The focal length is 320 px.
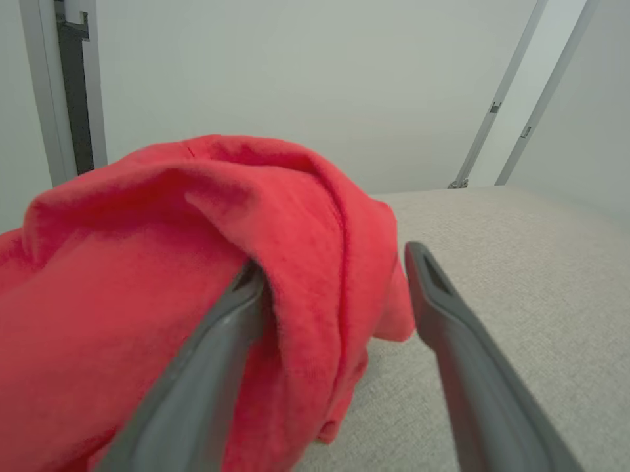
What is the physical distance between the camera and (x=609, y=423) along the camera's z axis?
19.3 cm

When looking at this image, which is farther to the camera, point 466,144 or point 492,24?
point 466,144

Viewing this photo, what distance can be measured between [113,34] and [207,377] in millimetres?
523

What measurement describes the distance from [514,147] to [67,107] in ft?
3.649

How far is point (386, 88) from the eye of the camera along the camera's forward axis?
71.3cm

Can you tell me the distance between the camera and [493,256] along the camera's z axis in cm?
36.5

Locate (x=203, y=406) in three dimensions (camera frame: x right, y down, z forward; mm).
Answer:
(-21, 32, 62)

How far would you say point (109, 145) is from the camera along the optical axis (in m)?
0.499

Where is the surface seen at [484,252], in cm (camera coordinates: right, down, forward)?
(20.4, 2.0, 37.0)

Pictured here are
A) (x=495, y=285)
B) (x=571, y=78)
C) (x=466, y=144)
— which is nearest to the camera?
(x=495, y=285)

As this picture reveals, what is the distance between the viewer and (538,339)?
0.249m

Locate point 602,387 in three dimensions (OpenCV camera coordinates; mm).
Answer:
(216, 115, 217)

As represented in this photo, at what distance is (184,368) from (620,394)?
312 mm

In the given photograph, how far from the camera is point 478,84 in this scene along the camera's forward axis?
2.900 feet

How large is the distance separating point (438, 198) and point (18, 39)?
591mm

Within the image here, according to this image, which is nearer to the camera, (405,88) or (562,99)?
(405,88)

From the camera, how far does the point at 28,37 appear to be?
1.272ft

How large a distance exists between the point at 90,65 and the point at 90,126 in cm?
8.2

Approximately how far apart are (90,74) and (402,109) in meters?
0.622

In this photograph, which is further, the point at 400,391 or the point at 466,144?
the point at 466,144

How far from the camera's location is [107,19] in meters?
0.415

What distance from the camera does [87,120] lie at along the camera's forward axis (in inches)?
18.45

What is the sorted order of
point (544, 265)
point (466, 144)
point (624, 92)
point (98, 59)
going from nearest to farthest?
point (544, 265), point (98, 59), point (624, 92), point (466, 144)
